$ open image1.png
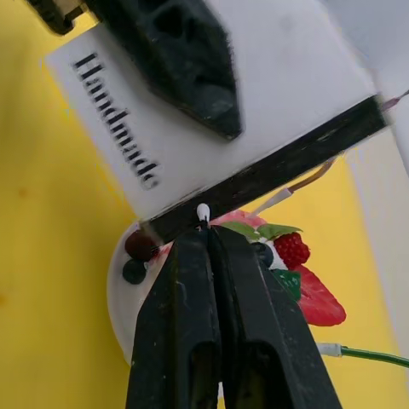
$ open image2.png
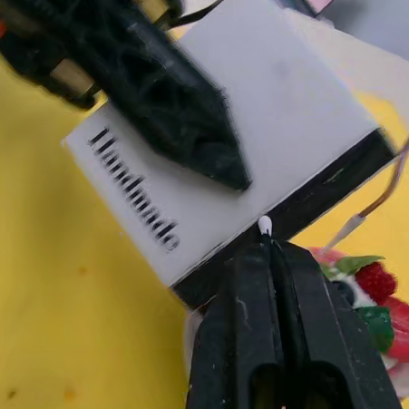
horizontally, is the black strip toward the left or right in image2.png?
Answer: right
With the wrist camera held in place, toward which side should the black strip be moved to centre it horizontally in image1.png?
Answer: left
